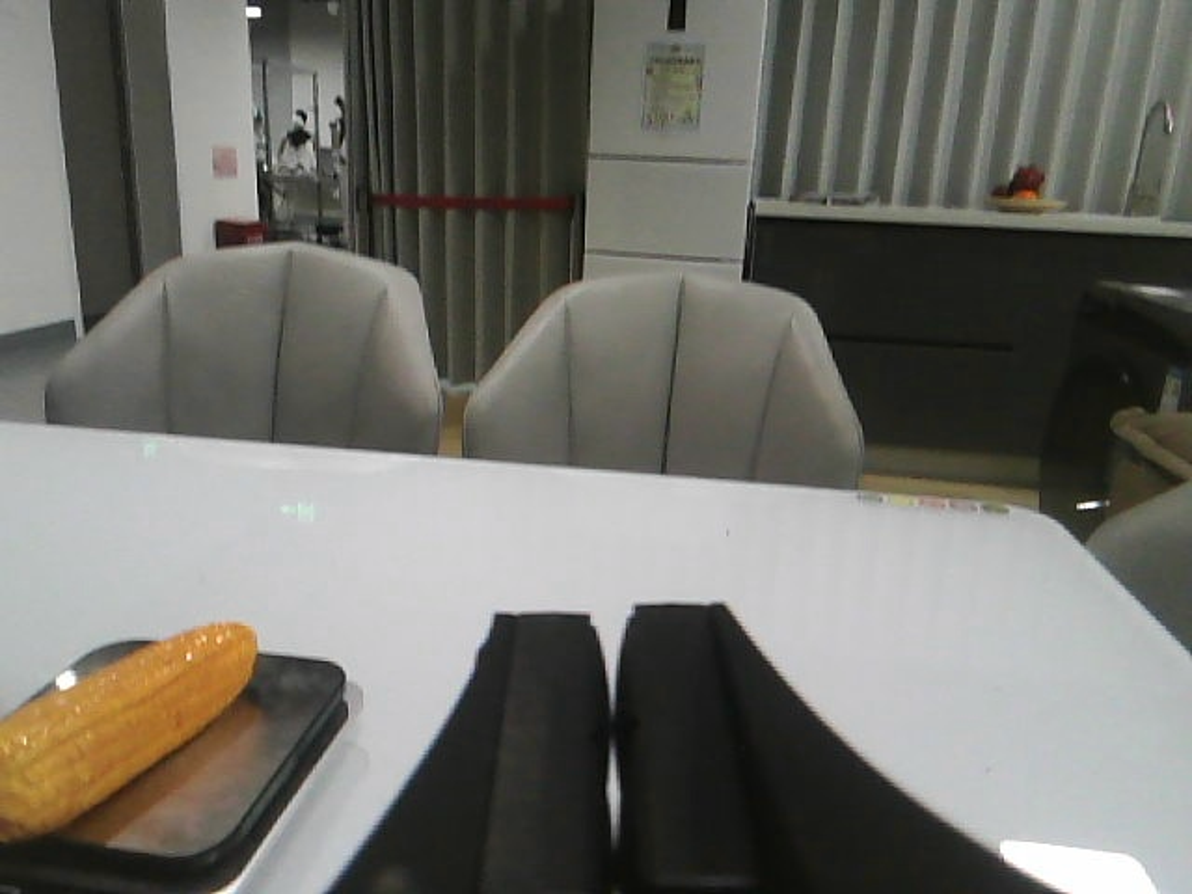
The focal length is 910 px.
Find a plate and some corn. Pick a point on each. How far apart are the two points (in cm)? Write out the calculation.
Plate: pixel (183, 827), depth ≈ 35.4 cm
Corn: pixel (77, 744), depth ≈ 34.6 cm
Offset in the image plane ≈ 5.0 cm
Depth offset = 35.4 − 34.6 = 0.8 cm
Straight-line distance = √(offset in the image plane² + depth offset²) = √(5.0² + 0.8²) = 5.1 cm
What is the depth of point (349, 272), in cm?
123.3
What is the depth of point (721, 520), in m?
0.788
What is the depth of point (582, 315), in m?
1.191
